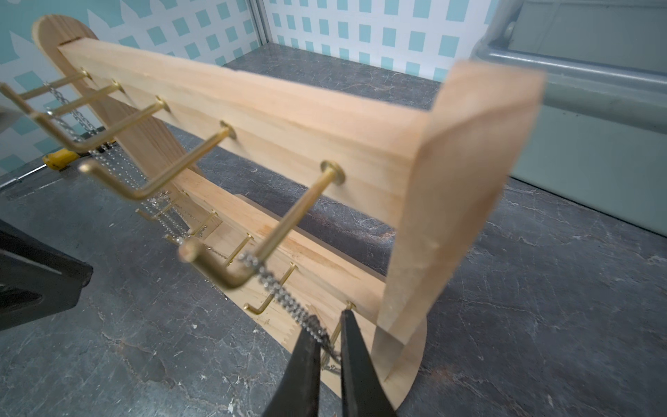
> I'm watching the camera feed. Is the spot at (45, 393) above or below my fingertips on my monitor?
below
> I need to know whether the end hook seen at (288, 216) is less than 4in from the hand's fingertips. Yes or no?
yes
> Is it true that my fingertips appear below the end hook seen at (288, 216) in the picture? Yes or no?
yes
